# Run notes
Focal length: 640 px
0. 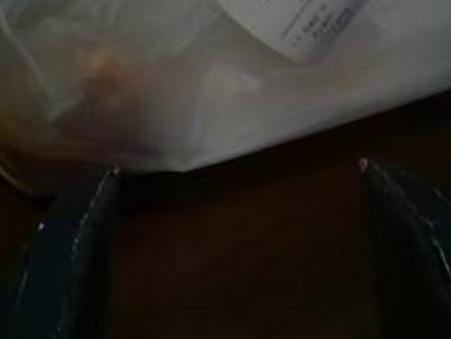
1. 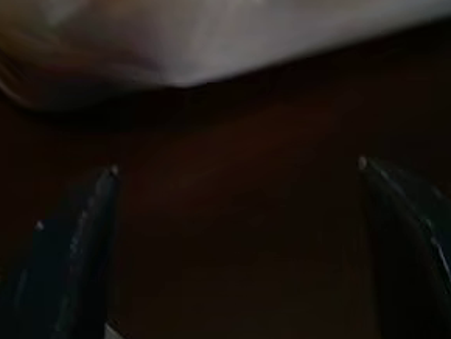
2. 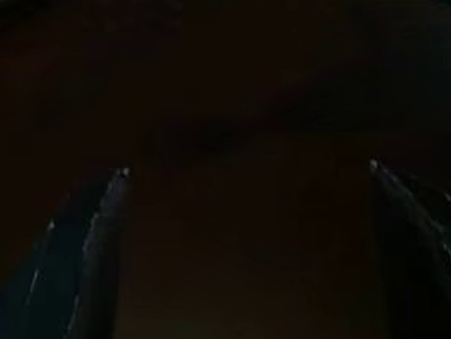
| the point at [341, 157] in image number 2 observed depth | 28 cm. |
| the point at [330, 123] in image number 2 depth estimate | 29 cm. |
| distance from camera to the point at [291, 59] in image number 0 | 27 cm. |
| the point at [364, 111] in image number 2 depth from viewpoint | 30 cm. |
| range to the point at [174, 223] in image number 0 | 29 cm. |
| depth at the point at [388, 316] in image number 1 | 10 cm. |
